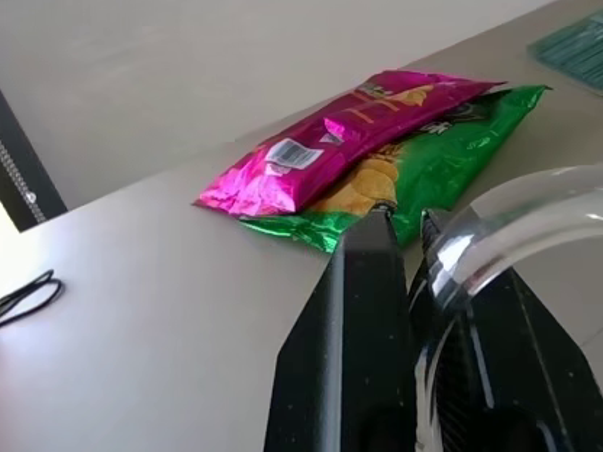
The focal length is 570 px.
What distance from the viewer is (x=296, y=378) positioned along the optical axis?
64 millimetres

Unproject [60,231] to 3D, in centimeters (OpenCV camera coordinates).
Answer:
(-20.5, 0.4, 51.0)

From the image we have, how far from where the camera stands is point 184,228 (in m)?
0.44

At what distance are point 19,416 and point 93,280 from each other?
119 mm

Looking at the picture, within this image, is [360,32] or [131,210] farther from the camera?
[360,32]

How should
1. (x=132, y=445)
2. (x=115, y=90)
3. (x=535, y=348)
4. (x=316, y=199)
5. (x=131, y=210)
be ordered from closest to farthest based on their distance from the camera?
(x=535, y=348) → (x=132, y=445) → (x=316, y=199) → (x=131, y=210) → (x=115, y=90)

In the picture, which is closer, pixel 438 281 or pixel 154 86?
pixel 438 281

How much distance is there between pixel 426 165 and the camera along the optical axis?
341 mm

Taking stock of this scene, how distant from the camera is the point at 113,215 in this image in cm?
50.3

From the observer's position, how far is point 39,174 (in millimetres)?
618

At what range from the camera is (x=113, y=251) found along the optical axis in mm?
445

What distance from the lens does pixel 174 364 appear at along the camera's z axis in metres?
0.31

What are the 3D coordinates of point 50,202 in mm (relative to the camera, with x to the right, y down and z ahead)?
(-266, -27, 633)

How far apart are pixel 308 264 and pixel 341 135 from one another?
0.10 m

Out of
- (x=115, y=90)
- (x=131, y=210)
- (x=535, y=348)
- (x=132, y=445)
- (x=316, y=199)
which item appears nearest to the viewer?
(x=535, y=348)

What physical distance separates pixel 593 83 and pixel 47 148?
53.3 cm

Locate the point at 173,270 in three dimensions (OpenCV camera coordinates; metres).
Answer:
(-0.084, 0.029, 0.392)

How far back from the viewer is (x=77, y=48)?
1.962 ft

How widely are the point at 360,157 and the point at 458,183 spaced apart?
2.57 inches

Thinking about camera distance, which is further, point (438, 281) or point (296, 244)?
point (296, 244)

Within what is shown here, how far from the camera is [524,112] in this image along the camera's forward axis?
38.0 centimetres

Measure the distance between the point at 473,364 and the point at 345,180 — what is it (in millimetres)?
301

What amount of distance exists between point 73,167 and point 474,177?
449mm
